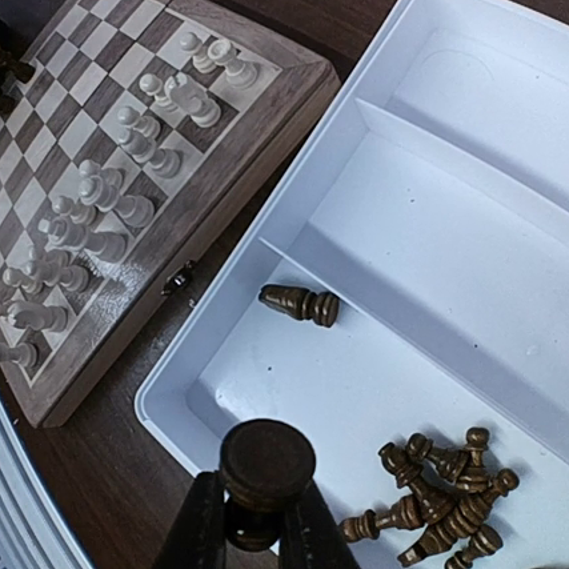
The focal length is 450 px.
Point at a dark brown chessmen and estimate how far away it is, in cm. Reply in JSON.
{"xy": [301, 304], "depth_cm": 20.7}
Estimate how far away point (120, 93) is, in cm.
28.5
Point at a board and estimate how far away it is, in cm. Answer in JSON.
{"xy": [121, 24], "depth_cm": 30.7}
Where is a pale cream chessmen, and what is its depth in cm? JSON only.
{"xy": [243, 73], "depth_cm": 23.2}
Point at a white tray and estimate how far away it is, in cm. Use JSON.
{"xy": [473, 193], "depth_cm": 19.6}
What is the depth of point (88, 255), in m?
0.264
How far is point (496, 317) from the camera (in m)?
0.180
